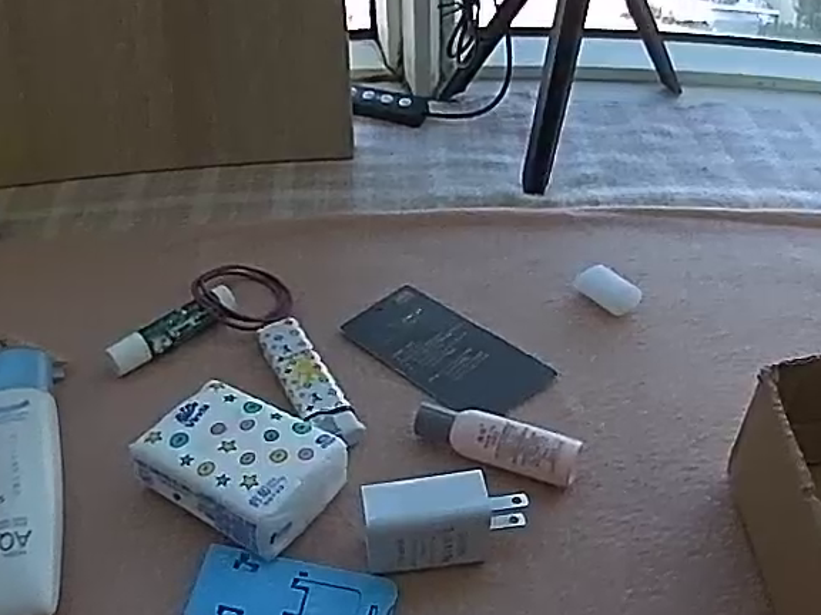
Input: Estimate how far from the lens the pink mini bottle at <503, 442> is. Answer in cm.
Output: 36.2 cm.
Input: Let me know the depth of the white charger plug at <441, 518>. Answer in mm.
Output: 319 mm.
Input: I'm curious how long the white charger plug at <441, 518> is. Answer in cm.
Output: 6.3 cm.
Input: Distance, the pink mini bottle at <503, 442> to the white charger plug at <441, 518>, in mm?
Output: 58 mm.
